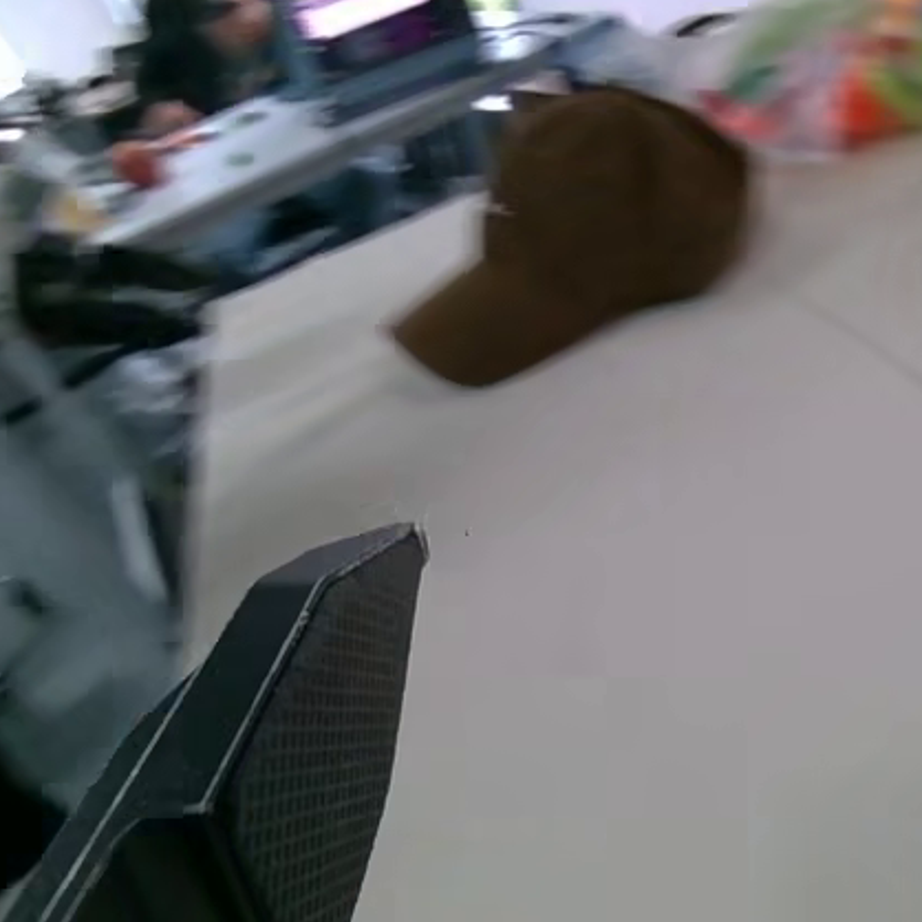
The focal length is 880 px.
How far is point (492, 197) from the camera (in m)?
0.55
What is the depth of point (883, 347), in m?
0.45
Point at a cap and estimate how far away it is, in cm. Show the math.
Pixel: (618, 201)
Edge pixels: (519, 371), (675, 107)
Span in pixels = √((675 − 519)² + (371 − 107)²) = 307 px
Physical span ≈ 19.0 cm
Depth = focal length × physical span ÷ span in pixels = 880 × 19.0 ÷ 307 = 54.5 cm
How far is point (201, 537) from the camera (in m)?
0.53
